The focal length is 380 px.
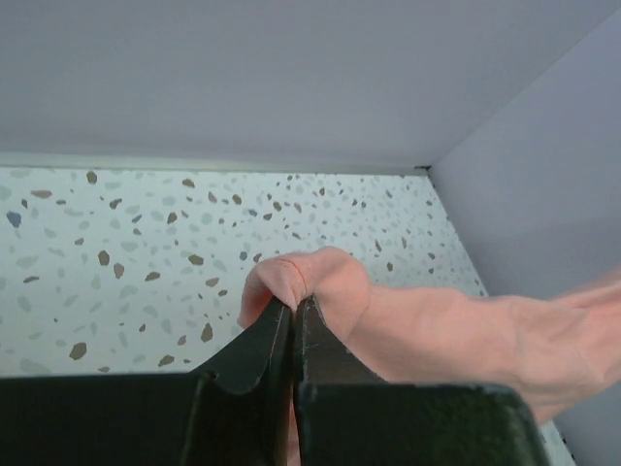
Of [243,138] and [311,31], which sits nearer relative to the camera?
[311,31]

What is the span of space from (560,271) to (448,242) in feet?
0.737

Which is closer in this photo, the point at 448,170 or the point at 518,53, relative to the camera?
the point at 518,53

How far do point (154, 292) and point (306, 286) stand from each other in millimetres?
398

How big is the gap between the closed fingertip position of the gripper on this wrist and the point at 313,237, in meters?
0.502

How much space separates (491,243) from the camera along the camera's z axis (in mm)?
874

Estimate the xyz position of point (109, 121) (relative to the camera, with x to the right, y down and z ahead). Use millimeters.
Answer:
(-273, -150, 493)

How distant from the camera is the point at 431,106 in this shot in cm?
72.4

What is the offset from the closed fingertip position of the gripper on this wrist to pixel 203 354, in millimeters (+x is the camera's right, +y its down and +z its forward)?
(-132, 122, 318)

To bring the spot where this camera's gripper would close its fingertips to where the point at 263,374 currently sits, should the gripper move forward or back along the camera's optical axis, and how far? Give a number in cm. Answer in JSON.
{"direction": "back", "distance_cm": 7.6}

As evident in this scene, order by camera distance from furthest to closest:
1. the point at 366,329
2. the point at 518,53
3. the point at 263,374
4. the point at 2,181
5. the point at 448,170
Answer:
the point at 448,170, the point at 518,53, the point at 2,181, the point at 366,329, the point at 263,374

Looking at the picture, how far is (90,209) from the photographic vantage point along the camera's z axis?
48.2 centimetres

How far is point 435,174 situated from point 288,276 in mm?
925

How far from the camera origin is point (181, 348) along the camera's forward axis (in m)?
0.458

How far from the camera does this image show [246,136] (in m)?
0.617

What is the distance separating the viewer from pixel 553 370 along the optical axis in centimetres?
25.1

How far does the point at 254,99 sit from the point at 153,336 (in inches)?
13.77

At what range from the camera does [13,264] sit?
16.16 inches

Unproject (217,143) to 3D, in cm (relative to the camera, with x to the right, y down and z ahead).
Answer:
(-15.9, -14.9, 60.7)

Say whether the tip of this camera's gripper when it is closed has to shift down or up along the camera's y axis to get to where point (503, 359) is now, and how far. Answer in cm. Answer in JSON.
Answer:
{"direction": "down", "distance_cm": 5.0}

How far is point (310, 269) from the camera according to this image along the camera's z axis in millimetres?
137

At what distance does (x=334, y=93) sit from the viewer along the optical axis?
59.8 centimetres

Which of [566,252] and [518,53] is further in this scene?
[566,252]

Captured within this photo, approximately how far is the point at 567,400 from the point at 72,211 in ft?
1.793

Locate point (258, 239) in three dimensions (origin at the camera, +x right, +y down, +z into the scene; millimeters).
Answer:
(-91, 5, 592)

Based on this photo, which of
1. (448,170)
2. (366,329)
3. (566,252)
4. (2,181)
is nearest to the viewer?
(366,329)

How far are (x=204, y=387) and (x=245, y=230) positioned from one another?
559 millimetres
